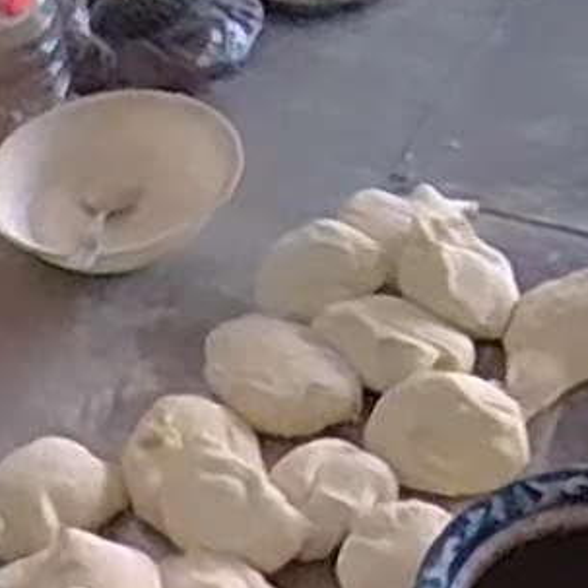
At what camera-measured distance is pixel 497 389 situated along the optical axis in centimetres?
75.8

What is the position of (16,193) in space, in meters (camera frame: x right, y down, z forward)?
(-0.182, -0.066, 0.888)

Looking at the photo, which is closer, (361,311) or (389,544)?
(389,544)

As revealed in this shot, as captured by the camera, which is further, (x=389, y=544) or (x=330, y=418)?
(x=330, y=418)

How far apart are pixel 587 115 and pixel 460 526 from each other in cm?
43.2

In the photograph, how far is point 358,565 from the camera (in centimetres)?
66.9

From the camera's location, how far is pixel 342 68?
1.057 meters

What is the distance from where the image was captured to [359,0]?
3.769 ft

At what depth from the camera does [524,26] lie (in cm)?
111.4

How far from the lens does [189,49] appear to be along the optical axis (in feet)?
3.396

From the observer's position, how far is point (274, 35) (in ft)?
3.587

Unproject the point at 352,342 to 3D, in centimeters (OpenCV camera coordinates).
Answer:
(3.3, 2.8, 79.4)

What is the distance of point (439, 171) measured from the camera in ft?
3.080

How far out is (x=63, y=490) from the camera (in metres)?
0.726

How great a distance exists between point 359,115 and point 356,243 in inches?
7.48

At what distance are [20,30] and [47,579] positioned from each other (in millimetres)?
410

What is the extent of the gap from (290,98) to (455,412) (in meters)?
0.356

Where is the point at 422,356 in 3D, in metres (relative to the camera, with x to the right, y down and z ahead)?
(0.072, 0.035, 0.785)

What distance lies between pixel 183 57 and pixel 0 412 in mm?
360

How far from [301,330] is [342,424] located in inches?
2.59
